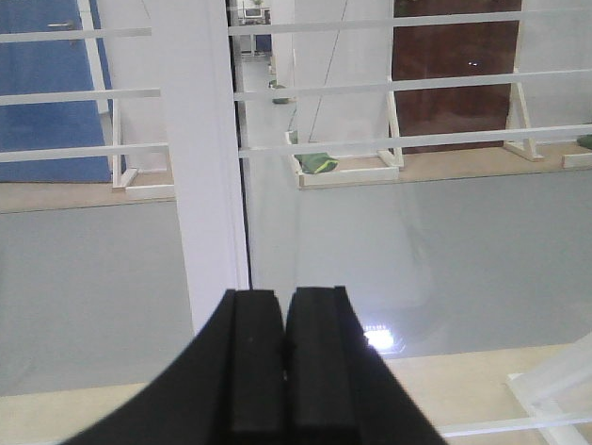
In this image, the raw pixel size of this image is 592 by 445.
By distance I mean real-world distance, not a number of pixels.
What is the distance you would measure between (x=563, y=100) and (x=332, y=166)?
27.4cm

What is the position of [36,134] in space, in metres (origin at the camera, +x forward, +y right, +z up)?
(0.528, -0.297, 0.101)

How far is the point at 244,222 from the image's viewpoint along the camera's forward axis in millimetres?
557

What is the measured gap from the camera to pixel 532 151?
56.8 cm

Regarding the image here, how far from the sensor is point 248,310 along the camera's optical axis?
0.10 meters

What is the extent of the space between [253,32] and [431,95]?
210mm

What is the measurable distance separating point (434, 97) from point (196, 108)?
0.27 meters

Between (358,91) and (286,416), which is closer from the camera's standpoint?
(286,416)

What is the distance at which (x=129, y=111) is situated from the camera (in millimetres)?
514

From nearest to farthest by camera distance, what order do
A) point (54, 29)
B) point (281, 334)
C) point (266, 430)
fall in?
point (266, 430) → point (281, 334) → point (54, 29)

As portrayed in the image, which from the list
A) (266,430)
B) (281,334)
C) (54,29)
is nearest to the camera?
(266,430)

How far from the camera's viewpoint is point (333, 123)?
0.53 metres

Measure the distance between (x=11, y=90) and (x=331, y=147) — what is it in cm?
35.5

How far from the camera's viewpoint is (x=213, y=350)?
0.09m

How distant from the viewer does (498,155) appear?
56.5 cm

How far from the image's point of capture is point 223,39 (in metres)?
0.47

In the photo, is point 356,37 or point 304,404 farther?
point 356,37

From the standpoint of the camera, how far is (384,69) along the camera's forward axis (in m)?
0.51

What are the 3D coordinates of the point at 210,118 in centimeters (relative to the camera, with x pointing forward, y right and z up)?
(50.1, -9.3, 11.3)

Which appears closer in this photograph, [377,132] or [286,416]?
[286,416]

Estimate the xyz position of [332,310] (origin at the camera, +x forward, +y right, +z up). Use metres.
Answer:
(0.101, 0.008, -0.019)

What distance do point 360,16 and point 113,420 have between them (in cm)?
48.7

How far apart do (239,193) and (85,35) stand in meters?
0.24
